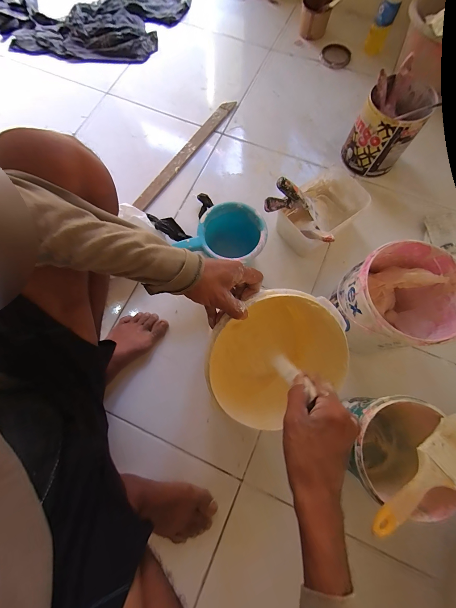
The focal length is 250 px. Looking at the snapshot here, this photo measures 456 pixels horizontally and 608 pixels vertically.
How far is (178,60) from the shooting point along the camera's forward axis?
856 millimetres

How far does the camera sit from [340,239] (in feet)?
2.134

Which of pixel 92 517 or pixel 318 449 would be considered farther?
pixel 92 517

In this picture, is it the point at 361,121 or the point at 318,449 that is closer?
the point at 318,449

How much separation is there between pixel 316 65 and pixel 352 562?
1.461m

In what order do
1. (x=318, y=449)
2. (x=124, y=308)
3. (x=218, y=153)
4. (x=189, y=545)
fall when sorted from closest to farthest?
(x=318, y=449)
(x=189, y=545)
(x=124, y=308)
(x=218, y=153)

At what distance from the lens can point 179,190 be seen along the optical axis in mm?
698

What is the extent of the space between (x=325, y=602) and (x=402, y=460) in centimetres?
41.7

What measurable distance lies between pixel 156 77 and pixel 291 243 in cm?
76.2

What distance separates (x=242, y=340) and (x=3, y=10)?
1.406 m

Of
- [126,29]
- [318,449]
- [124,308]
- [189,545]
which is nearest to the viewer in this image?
[318,449]

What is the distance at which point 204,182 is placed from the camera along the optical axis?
0.713m

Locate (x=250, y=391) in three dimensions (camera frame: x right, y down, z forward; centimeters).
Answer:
(4.1, 16.3, 46.3)

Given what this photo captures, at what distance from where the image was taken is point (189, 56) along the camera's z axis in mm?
836

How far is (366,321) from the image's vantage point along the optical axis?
447 mm

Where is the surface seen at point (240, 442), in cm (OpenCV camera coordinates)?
(2.5, 29.3, 52.4)

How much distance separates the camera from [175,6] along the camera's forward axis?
911 mm

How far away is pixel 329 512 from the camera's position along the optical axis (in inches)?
8.44

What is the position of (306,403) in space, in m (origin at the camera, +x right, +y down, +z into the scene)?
(0.085, 0.109, 0.273)

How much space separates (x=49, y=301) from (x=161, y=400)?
13.22 inches

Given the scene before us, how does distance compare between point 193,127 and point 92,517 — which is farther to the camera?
point 193,127

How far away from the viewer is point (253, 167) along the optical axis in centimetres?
73.2

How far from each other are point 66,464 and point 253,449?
13.73 inches
